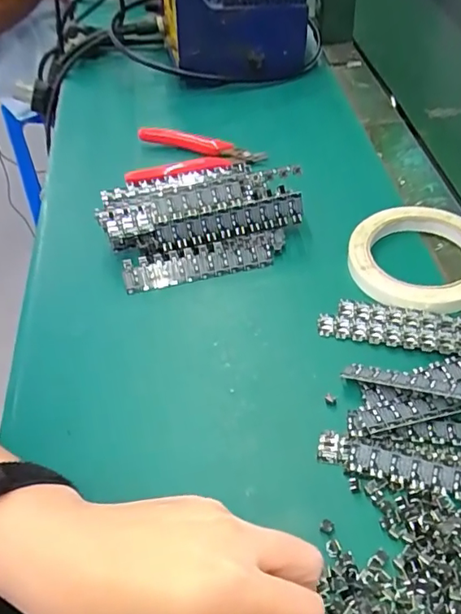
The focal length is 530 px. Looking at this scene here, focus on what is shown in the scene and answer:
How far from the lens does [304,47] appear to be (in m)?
0.623

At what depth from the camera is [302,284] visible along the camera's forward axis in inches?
15.00

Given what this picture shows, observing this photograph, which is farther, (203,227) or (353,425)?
(203,227)

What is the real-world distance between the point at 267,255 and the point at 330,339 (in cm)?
9.2

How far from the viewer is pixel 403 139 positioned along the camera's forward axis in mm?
517

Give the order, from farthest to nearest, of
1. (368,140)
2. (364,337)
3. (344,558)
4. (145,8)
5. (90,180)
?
(90,180) > (145,8) > (368,140) > (364,337) > (344,558)

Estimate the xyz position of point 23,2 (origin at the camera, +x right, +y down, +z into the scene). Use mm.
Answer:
(-424, -625, 1210)

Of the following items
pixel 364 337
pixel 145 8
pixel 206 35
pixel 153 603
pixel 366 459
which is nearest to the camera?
pixel 153 603

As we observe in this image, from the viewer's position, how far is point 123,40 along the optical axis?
0.656 meters

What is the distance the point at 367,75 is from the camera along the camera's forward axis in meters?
0.631

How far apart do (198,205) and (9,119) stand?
1.162m

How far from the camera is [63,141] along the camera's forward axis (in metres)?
0.728

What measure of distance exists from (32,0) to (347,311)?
1138 millimetres

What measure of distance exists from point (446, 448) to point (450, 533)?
1.87 inches

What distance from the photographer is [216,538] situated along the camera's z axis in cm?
19.6

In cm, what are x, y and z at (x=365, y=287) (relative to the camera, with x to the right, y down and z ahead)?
(9.6, -1.3, 36.8)

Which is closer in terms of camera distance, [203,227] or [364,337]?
[364,337]

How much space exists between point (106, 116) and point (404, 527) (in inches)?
22.94

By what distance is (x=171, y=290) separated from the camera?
1.289 feet

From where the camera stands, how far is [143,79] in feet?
2.005

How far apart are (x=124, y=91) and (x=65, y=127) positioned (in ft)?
0.383

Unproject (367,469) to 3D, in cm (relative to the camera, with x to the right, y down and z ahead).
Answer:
(7.4, 8.7, 26.8)

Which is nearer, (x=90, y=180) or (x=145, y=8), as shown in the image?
(x=145, y=8)
